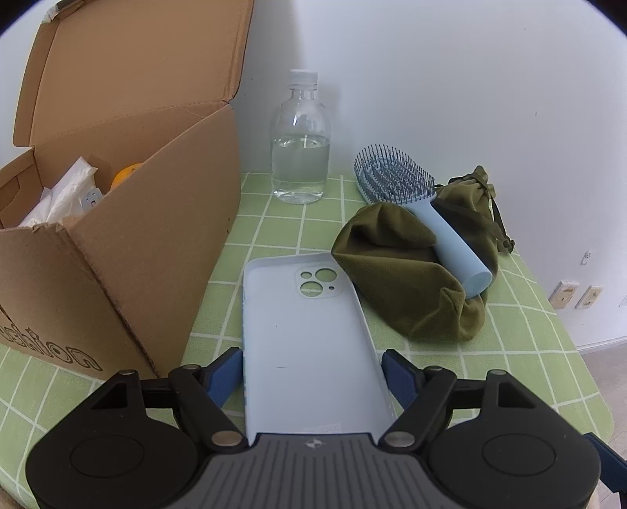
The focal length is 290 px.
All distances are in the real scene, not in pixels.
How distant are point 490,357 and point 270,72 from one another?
1.164ft

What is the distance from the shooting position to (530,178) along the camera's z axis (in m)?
0.345

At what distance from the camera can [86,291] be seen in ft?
0.283

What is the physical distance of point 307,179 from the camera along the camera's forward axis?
28.8 cm

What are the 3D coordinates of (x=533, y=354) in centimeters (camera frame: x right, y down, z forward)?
(17.2, 5.5, 17.6)

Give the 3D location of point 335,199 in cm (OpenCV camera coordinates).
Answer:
(2.5, -9.4, 31.6)

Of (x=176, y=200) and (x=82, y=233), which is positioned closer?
(x=82, y=233)

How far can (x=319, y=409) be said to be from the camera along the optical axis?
0.454ft

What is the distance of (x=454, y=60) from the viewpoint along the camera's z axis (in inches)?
9.59

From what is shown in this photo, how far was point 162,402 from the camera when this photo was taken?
0.084 meters

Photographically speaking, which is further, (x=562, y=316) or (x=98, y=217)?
(x=562, y=316)

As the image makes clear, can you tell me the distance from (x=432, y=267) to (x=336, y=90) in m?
0.242

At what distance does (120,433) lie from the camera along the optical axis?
5.3 cm

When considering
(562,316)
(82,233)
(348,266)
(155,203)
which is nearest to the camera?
(82,233)

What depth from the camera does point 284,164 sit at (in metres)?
0.276

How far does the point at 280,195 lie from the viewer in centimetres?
30.3

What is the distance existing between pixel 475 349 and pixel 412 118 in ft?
0.923

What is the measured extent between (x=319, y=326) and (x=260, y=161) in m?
0.260

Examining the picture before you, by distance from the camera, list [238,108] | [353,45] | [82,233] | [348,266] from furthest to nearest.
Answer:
[238,108], [353,45], [348,266], [82,233]

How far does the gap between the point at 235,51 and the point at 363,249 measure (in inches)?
8.28

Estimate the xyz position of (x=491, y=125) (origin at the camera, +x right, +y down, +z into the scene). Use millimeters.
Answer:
(242, -216, 299)

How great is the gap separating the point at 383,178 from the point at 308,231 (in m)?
0.106

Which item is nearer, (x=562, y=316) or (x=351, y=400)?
(x=351, y=400)
